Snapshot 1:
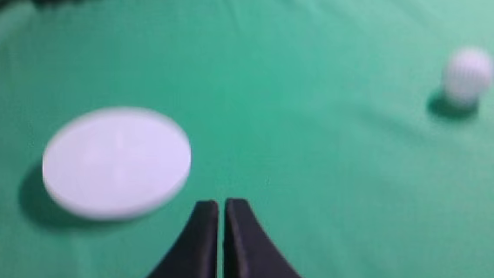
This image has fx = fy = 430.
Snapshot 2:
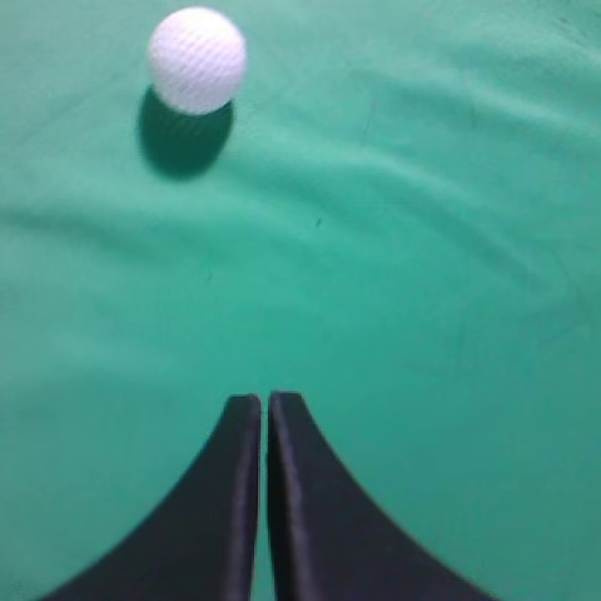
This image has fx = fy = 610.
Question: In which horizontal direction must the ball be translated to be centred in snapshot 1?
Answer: Left

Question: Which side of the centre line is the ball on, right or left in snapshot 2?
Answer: Left

